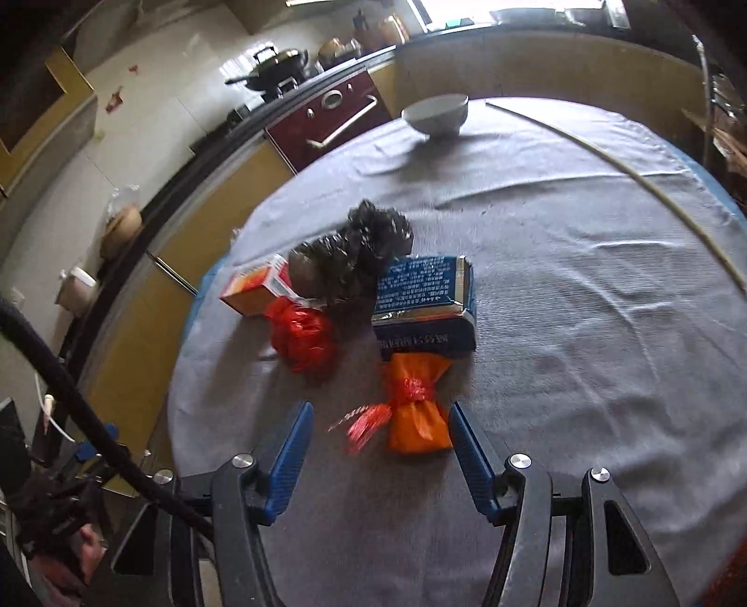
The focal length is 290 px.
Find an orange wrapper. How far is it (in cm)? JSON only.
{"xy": [419, 428], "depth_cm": 15.9}
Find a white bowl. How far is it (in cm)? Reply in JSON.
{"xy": [437, 116], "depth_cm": 33.8}
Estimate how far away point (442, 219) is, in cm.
27.9
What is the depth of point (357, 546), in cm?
15.2
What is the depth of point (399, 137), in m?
0.459
